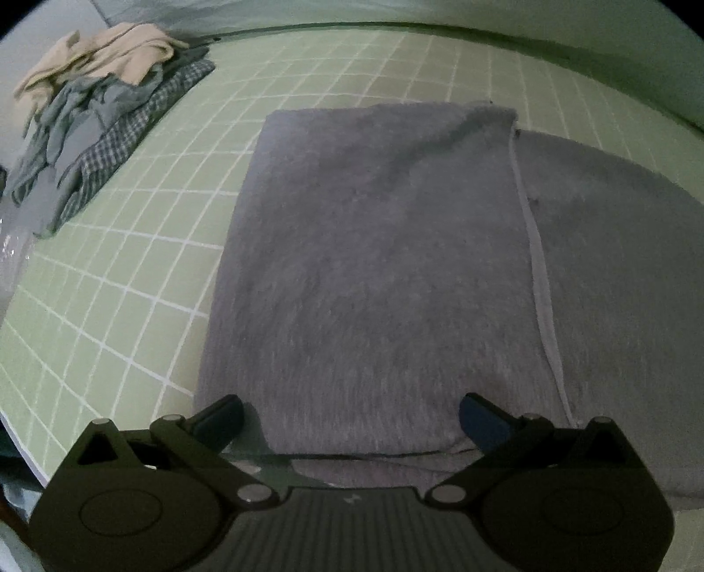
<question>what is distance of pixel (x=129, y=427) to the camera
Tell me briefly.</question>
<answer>Pixel (x=129, y=427) lies at roughly 16.4 cm from the camera.</answer>
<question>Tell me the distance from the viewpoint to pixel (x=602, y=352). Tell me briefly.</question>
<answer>Along the camera's viewing axis, pixel (x=602, y=352) is 13.9 cm out.</answer>
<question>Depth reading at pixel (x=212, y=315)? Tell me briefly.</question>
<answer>The depth of pixel (x=212, y=315) is 17.5 cm.</answer>
